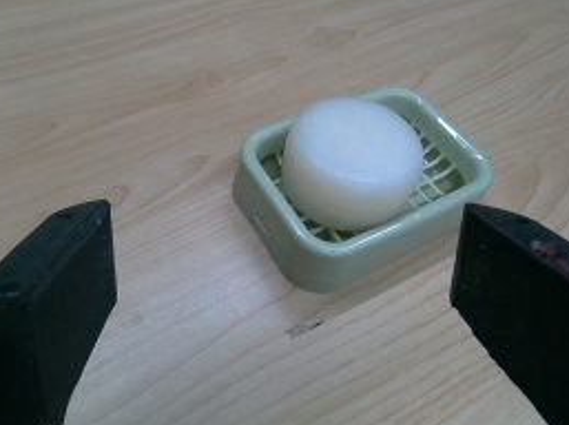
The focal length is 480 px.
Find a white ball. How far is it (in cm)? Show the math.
Position in the image: (353, 153)
Endpoints: (284, 163), (421, 163)
Span in pixels = 421 − 284 = 137 px
Physical span ≈ 6.4 cm
Distance from the camera = focal length × physical span / span in pixels = 480 × 6.4 / 137 = 22.4 cm
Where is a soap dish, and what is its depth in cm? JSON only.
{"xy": [324, 255], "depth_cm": 21.2}
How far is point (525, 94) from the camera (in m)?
0.34
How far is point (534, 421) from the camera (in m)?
0.21
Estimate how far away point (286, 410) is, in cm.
20.3
